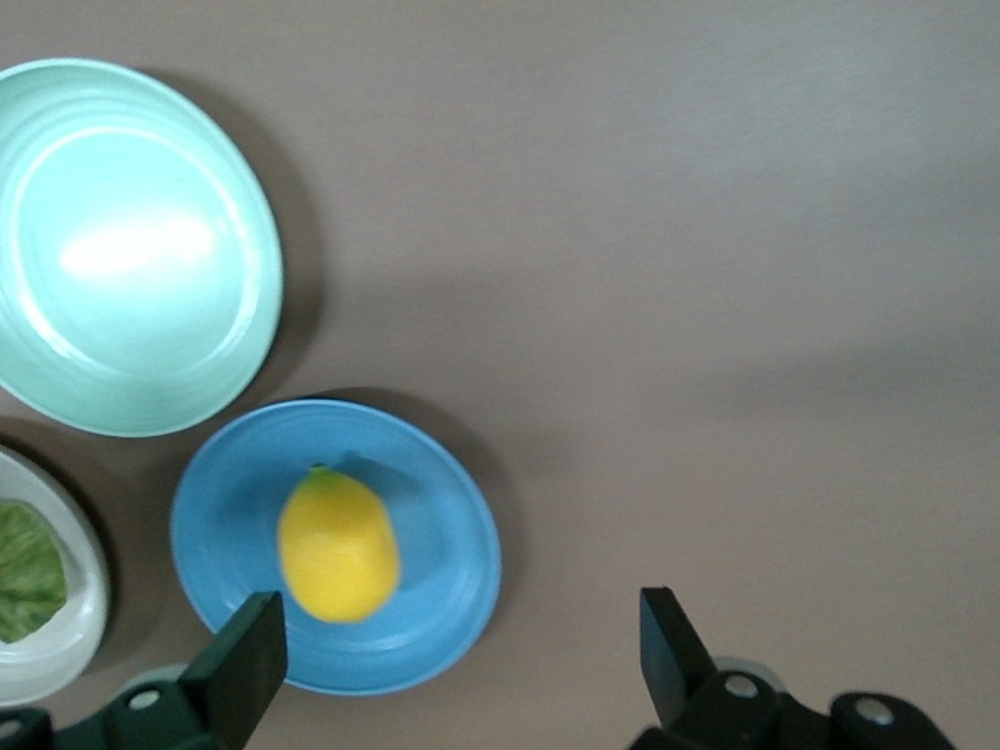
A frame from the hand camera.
Operator: Hit the green wrinkled lettuce leaf sideways toward the nearest side edge of the frame. Which way is that, left or right?
Options: right | left
Robot: left
Operator: Starting at the green wrinkled lettuce leaf in the picture, which direction, right or left, leads horizontally to the lemon?
Options: left | right
Robot: right
Operator: Say someone nudges the blue plate @ (238, 483) straight toward the middle of the picture. Would it slide left or right?
Options: right | left
Robot: right
Operator: Suppose you trimmed away the left half of the picture. Would most of the blue plate @ (238, 483) remain?
Options: yes | no
Robot: no
Operator: Would a sideways shift to the camera's left take the gripper away from or toward the lemon?
Options: toward | away from
Robot: toward
